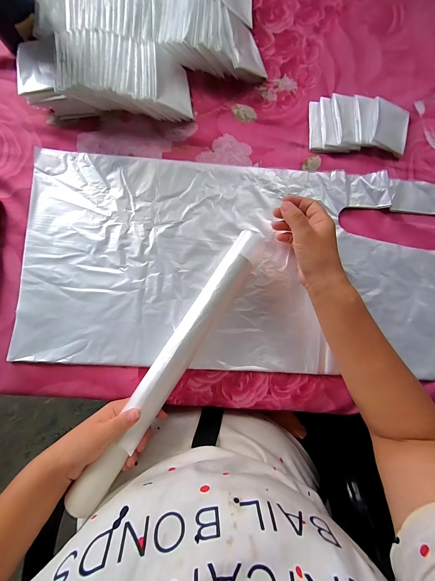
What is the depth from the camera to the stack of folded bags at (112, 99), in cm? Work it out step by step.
Edges: (16, 75), (187, 81)
Physical span across the view ~ 25.2 cm
Span in pixels = sqrt((187 - 16)**2 + (81 - 75)**2) = 171 px
Focal length ~ 230 px
Distance from the camera = focal length * physical span / span in pixels = 230 * 25.2 / 171 = 33.9 cm
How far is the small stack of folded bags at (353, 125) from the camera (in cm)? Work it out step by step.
Edges: (308, 122), (408, 127)
Physical span across the view ~ 16.0 cm
Span in pixels = sqrt((408 - 308)**2 + (127 - 122)**2) = 100 px
Distance from the camera = focal length * physical span / span in pixels = 230 * 16.0 / 100 = 36.8 cm
